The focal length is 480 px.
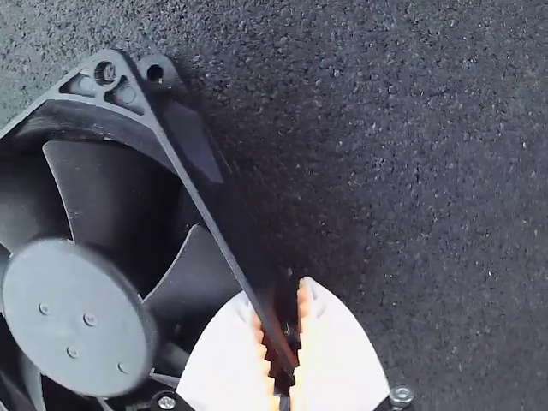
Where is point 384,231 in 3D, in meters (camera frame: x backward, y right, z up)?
(-0.116, 0.026, -0.004)

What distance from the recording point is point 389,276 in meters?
0.120

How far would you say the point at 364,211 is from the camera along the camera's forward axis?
11.5 centimetres

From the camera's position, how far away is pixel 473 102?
0.342 feet

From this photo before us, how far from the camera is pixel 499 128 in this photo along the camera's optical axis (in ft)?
0.346

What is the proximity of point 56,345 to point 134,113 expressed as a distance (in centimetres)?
5.7

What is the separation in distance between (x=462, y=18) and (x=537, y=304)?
0.084 meters

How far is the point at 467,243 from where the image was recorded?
0.378ft

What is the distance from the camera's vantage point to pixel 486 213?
112mm

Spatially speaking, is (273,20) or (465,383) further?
(465,383)

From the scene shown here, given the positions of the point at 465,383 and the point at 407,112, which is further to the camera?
the point at 465,383

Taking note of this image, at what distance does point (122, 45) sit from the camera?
0.349 feet

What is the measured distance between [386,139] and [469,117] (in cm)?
2.2

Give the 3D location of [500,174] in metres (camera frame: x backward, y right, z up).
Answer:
(-0.109, 0.057, 0.011)

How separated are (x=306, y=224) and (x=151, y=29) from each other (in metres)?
0.063

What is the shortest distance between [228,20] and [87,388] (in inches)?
3.71

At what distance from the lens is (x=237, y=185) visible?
11.4 cm

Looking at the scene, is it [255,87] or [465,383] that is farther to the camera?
[465,383]

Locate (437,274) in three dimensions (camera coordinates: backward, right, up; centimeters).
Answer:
(-11.8, 4.2, -1.6)

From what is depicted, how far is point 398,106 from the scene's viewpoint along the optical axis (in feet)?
0.349
